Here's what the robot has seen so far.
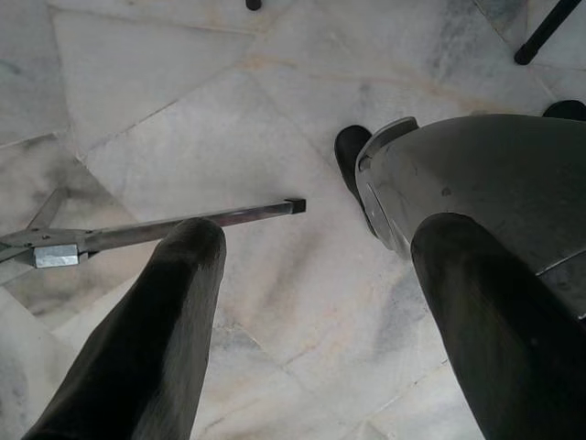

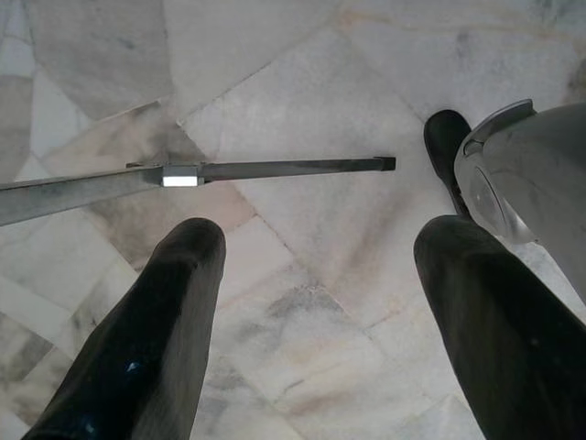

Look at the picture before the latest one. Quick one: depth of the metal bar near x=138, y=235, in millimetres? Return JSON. {"estimate_mm": 401}
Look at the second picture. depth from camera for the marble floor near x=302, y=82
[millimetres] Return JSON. {"estimate_mm": 605}
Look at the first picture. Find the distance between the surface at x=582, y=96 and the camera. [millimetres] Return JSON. {"estimate_mm": 549}
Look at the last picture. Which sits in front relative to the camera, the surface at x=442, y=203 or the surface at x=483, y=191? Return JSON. {"estimate": "surface at x=483, y=191"}
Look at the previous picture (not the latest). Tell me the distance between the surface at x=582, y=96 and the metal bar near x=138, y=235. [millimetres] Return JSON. {"estimate_mm": 663}
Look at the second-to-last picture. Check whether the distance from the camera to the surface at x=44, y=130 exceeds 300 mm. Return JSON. {"estimate": true}
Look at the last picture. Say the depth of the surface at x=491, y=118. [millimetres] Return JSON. {"estimate_mm": 280}
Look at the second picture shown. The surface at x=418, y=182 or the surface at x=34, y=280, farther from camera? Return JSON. {"estimate": "surface at x=34, y=280"}
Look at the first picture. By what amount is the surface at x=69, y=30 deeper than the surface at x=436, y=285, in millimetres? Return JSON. {"estimate_mm": 501}
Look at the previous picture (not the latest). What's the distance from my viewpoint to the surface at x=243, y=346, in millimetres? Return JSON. {"estimate_mm": 680}
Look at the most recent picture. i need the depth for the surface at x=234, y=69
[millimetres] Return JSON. {"estimate_mm": 626}
